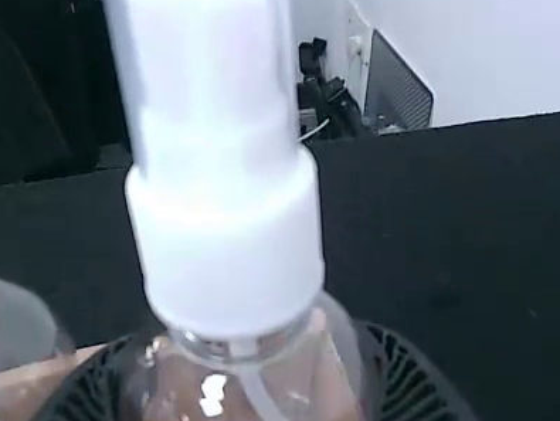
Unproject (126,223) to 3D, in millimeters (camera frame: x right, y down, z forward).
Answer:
(-62, 5, 261)

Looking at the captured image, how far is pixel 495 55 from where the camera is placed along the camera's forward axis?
761 mm

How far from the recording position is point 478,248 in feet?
0.795

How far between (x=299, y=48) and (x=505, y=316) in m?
1.473

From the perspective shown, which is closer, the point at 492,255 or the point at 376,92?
the point at 492,255

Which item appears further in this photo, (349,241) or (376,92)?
(376,92)

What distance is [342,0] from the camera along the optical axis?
4.089 feet

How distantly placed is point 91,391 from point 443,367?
0.128 m

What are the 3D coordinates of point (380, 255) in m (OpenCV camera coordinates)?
(0.038, 0.017, 0.242)

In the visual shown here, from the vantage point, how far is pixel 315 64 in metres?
1.524

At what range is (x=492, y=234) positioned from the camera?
24.8 centimetres

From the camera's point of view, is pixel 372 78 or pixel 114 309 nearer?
pixel 114 309

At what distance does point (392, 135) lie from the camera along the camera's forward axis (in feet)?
0.995

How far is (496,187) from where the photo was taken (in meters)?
0.270

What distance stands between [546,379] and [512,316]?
2.6 centimetres

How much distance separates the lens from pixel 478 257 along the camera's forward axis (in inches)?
9.41

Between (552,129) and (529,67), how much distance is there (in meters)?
0.440

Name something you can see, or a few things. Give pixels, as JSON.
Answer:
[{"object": "capped bottle", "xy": [223, 206]}]
